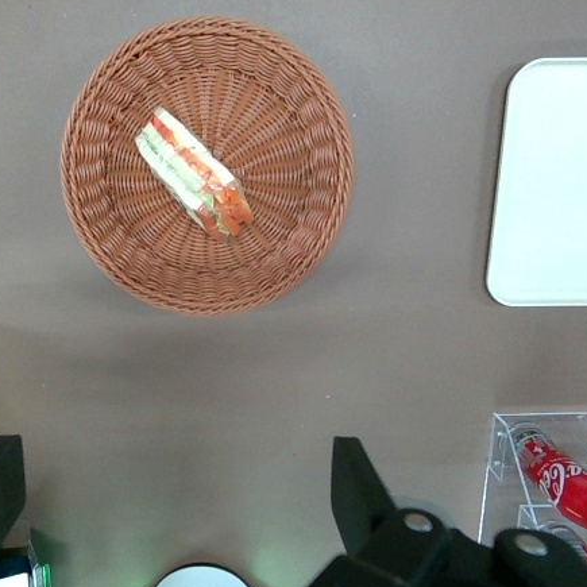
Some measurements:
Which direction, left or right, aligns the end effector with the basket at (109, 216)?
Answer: left
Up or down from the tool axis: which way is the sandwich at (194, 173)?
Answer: up
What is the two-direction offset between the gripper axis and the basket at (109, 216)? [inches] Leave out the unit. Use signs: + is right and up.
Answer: [-4.2, 1.9]
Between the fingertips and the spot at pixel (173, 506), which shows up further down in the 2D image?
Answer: The spot at pixel (173, 506)
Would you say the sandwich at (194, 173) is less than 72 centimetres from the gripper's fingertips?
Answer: Yes
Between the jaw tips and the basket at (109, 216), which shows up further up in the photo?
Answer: The basket at (109, 216)
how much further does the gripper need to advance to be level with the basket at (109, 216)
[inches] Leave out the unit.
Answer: 16.6
